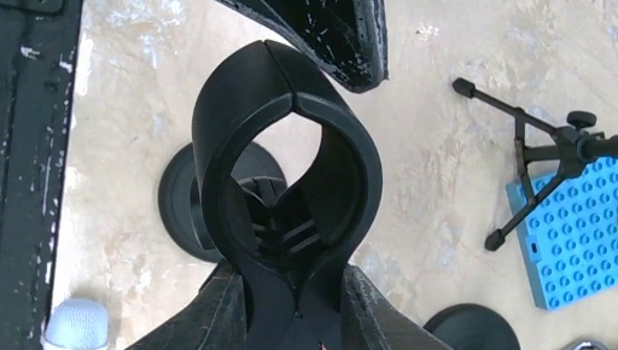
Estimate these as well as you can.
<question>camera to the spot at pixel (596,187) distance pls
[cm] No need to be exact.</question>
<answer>~51 cm</answer>
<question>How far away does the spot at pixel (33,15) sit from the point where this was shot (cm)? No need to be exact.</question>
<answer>~42 cm</answer>
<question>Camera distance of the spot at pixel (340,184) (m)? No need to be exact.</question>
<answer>~0.14 m</answer>
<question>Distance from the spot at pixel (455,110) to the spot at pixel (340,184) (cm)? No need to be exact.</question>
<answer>~39 cm</answer>
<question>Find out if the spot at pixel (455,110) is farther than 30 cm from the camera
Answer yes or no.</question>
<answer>yes</answer>
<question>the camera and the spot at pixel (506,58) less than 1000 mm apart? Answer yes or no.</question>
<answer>yes</answer>
